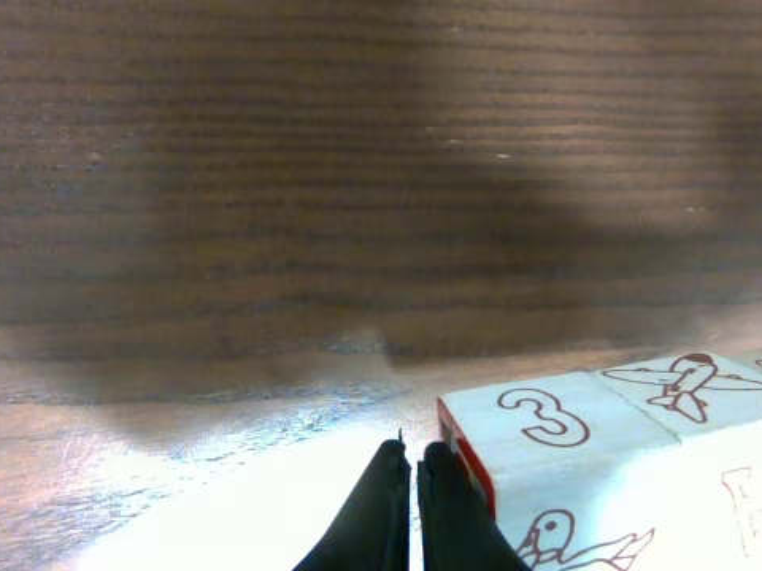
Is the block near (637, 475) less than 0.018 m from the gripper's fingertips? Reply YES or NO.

NO

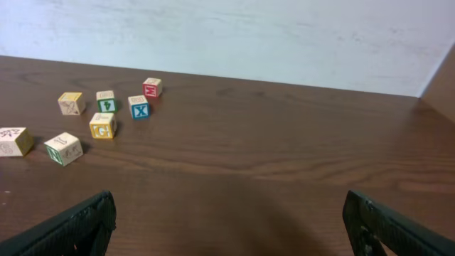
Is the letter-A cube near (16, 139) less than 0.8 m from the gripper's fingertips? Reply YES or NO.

YES

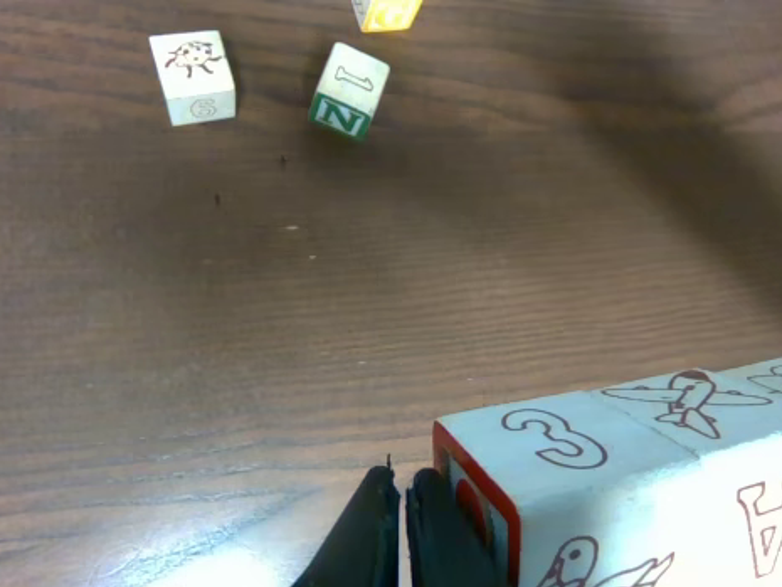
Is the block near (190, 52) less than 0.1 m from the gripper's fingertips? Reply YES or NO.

NO

